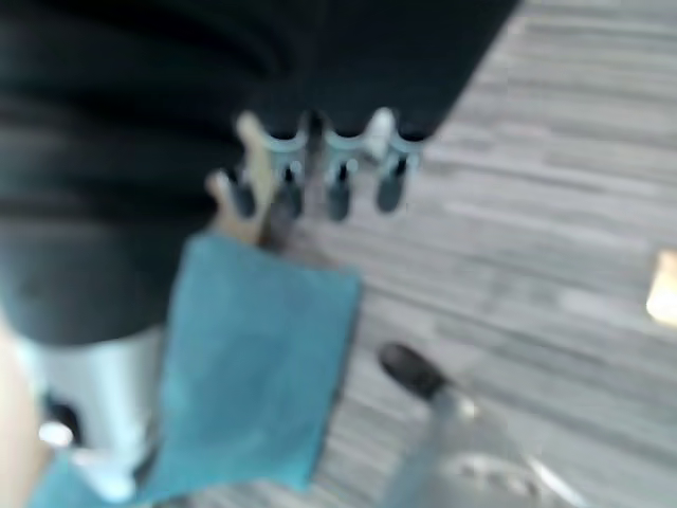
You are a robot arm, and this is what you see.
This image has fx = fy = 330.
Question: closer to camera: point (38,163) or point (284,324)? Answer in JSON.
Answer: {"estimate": "point (38,163)"}

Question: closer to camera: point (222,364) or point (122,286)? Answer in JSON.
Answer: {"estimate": "point (122,286)"}

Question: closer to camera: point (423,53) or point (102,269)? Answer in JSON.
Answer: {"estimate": "point (423,53)"}

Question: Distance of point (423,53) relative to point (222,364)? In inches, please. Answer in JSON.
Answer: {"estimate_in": 18.9}

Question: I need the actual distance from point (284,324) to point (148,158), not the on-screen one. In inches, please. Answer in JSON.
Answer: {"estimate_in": 20.0}

